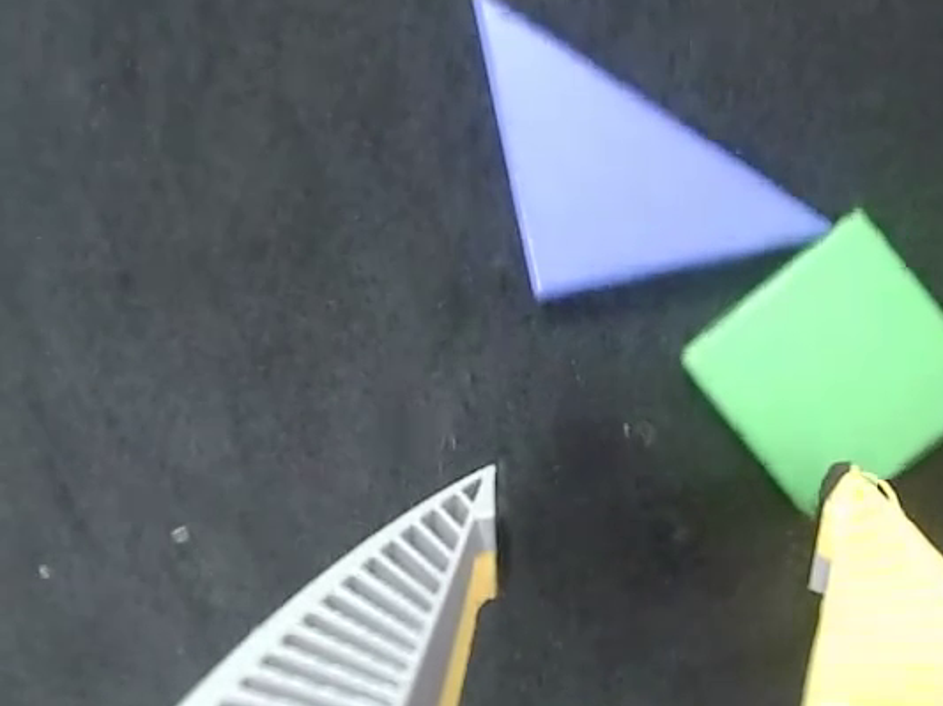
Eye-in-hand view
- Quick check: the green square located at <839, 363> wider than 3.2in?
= No
